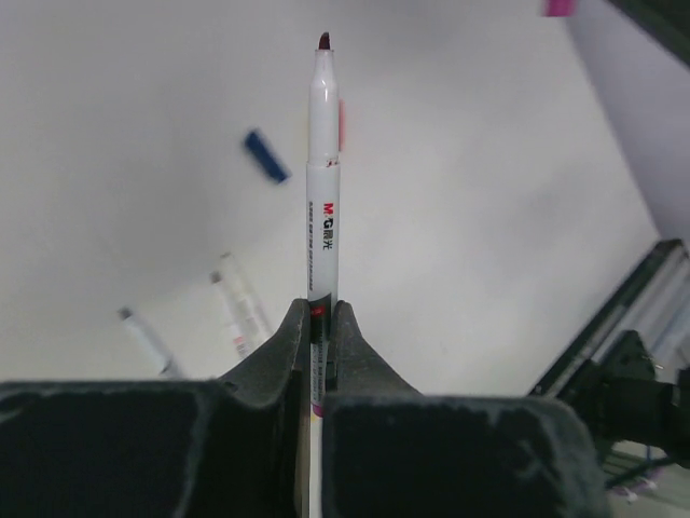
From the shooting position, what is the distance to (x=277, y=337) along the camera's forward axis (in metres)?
0.108

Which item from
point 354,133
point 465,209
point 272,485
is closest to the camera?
point 272,485

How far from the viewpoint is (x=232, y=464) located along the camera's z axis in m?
0.044

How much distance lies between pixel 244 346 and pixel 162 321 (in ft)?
0.177

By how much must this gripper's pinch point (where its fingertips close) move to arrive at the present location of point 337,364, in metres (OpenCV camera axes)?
(-0.002, 0.003, -0.059)

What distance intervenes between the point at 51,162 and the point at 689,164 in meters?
0.679

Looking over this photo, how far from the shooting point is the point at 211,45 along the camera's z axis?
0.992 feet

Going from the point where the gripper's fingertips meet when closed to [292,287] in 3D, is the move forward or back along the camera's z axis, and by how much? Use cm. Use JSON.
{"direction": "forward", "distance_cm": 15.7}

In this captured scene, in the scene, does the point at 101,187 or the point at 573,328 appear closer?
the point at 101,187

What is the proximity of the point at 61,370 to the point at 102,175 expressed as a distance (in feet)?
0.384

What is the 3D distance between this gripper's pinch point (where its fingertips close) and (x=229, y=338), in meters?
0.154

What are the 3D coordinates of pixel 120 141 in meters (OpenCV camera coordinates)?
(-0.142, -0.076, 0.265)

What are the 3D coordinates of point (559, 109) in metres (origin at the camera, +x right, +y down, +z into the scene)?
(0.254, -0.180, 0.493)

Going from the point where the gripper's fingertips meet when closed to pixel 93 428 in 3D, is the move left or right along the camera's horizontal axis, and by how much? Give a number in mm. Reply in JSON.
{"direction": "left", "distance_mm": 21}

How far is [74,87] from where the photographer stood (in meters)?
0.257

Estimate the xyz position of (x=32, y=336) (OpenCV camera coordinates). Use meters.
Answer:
(-0.172, 0.041, 0.230)

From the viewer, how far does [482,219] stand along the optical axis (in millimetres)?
408

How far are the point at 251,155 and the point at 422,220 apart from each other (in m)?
0.157

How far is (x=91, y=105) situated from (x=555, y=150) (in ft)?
1.502

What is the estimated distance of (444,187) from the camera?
0.390 meters

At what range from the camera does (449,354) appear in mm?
367

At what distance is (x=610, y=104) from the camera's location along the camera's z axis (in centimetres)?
55.7

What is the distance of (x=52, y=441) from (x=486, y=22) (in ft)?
1.740

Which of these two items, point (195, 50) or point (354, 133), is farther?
point (354, 133)

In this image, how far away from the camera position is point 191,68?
0.293 meters

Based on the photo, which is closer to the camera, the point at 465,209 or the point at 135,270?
the point at 135,270

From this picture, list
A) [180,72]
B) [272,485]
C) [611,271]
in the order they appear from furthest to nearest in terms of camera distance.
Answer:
[611,271] > [180,72] > [272,485]
